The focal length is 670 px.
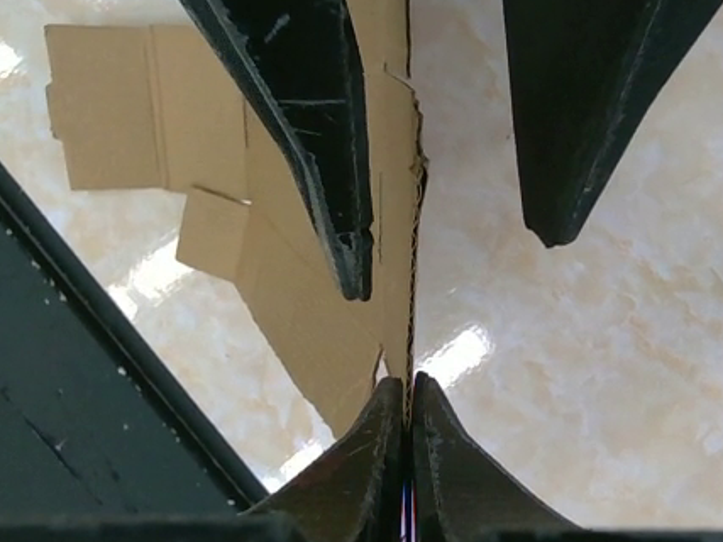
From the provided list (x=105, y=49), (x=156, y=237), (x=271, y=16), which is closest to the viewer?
(x=271, y=16)

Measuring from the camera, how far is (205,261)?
38.8 centimetres

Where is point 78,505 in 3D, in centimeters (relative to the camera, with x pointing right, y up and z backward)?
(-16.6, -13.9, -40.2)

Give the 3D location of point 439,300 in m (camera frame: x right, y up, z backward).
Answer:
(0.047, -0.018, -0.396)

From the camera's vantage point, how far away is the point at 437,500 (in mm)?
78

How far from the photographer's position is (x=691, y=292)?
0.394m

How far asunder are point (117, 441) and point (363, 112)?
0.360 m

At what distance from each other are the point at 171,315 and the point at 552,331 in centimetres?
22.7

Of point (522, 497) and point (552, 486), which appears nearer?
point (522, 497)

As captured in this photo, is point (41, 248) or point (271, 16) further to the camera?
point (41, 248)

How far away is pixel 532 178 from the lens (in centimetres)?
13.2

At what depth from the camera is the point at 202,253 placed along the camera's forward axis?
0.387 metres

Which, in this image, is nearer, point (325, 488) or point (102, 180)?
point (325, 488)

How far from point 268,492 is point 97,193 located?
0.202 metres

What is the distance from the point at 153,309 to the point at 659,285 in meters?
0.305

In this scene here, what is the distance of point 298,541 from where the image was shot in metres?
0.033

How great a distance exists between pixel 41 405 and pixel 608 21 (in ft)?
1.287

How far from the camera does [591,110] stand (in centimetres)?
10.5

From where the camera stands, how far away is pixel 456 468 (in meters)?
0.089

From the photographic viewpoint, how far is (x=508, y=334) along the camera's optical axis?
39.8 centimetres

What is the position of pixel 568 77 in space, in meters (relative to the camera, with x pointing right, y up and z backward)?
(0.035, 0.033, -0.110)

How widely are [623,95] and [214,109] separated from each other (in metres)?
0.305

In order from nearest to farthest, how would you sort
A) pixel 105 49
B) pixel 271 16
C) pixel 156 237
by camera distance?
pixel 271 16 → pixel 105 49 → pixel 156 237
